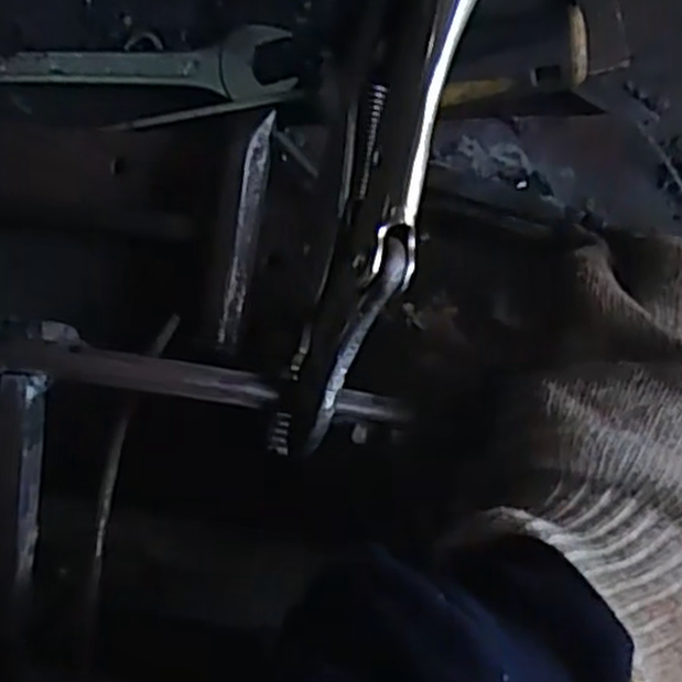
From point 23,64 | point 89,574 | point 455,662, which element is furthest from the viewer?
point 23,64

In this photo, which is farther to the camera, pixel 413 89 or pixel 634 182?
pixel 634 182

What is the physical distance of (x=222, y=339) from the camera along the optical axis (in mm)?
339

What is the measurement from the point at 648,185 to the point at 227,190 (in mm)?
161

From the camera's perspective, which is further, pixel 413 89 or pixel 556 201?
pixel 556 201

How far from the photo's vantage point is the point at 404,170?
0.743 ft

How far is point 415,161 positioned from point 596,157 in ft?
0.466

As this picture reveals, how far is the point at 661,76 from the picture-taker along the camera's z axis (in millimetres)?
361

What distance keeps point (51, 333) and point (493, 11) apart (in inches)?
9.22

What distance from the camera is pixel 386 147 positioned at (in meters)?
0.231

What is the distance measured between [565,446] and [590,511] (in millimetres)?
18

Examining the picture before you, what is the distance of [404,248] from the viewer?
0.225m

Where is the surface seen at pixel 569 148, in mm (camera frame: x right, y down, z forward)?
(88, -74, 345)

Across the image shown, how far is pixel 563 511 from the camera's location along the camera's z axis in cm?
22.5

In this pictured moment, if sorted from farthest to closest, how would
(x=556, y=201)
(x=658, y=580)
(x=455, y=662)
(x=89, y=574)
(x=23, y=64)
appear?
(x=23, y=64) > (x=556, y=201) > (x=89, y=574) > (x=658, y=580) > (x=455, y=662)

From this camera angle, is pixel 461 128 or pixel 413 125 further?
pixel 461 128

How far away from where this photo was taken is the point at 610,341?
0.827ft

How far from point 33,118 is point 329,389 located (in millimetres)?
241

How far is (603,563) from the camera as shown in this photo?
0.211 metres

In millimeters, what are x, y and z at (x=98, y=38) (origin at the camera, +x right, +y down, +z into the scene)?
(-110, -136, 403)

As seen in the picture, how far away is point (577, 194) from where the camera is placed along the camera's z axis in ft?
1.124

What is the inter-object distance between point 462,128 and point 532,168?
32mm

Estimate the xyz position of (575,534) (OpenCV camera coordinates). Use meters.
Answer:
(0.059, 0.049, 0.218)
